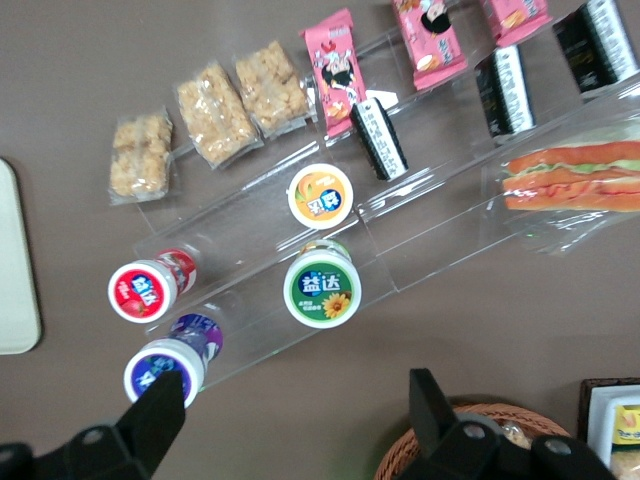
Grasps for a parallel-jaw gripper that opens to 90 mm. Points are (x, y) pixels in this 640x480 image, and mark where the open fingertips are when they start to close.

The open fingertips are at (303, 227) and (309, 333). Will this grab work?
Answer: Yes

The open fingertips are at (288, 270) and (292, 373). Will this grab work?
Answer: No

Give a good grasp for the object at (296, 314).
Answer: [[273, 278], [372, 283]]

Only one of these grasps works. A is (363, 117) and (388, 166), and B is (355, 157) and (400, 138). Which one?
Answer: B

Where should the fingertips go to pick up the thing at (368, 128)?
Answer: [[351, 154], [401, 130]]

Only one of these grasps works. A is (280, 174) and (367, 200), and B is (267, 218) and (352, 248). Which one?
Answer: A

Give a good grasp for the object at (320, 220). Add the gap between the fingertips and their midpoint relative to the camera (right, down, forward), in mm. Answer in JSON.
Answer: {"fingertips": [[281, 199], [359, 196]], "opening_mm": 71, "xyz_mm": [-4, -39, 354]}

